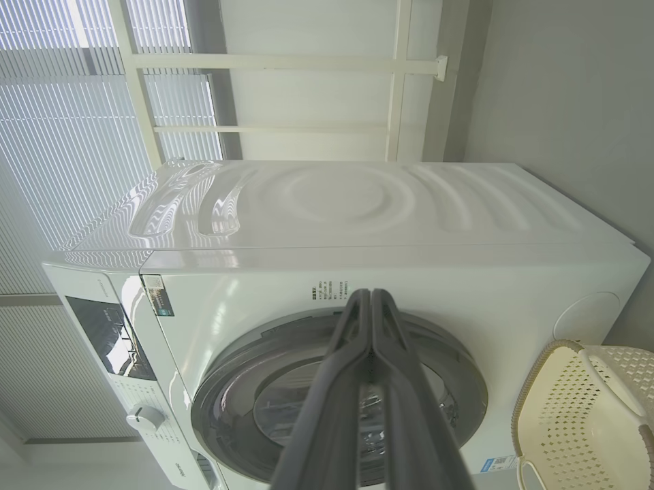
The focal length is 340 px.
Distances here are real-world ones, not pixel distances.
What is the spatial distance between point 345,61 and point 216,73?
0.45 metres

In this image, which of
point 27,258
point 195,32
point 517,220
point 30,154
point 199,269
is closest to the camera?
point 199,269

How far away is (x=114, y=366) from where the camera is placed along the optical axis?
20.42 inches

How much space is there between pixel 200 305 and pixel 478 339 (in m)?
0.40

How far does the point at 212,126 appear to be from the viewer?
4.398 ft

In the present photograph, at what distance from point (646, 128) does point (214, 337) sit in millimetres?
709

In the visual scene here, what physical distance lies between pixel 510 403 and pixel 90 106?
5.513 feet

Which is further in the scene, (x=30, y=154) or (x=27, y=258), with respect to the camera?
(x=27, y=258)

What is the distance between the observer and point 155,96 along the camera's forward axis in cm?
129.9

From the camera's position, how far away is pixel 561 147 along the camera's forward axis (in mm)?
661

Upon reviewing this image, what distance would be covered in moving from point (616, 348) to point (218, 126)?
1364 millimetres

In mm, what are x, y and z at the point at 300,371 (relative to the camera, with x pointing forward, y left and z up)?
(506, 42, -194)

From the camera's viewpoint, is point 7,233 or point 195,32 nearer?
point 195,32

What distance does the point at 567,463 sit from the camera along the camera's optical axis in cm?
52.1

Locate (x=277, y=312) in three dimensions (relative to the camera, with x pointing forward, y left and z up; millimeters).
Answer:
(453, 67, -90)

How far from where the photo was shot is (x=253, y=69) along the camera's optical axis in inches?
47.64

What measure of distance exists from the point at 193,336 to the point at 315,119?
1.04 m

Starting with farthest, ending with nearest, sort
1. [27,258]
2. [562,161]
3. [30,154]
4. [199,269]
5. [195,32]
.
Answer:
[27,258] → [30,154] → [195,32] → [562,161] → [199,269]

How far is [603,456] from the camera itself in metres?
0.51

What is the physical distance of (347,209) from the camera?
0.58m

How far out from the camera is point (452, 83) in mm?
1083

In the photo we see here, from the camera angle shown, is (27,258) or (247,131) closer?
(247,131)

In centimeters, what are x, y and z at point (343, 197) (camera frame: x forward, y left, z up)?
(63.2, -3.0, 8.9)
